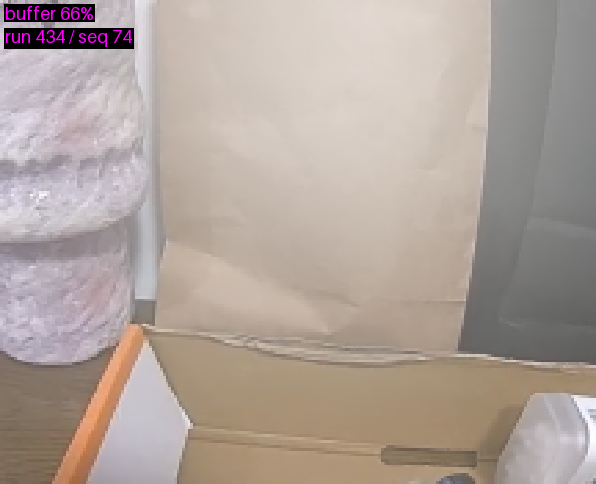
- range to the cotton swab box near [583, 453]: 0.212 m
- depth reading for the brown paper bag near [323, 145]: 0.311 m
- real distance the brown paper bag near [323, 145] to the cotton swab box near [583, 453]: 0.213 m
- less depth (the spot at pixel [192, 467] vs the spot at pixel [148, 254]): The spot at pixel [192, 467]
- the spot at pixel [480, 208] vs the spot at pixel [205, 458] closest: The spot at pixel [205, 458]
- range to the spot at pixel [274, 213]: 0.326 m
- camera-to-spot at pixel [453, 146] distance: 0.313 m
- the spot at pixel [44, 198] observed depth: 0.253 m
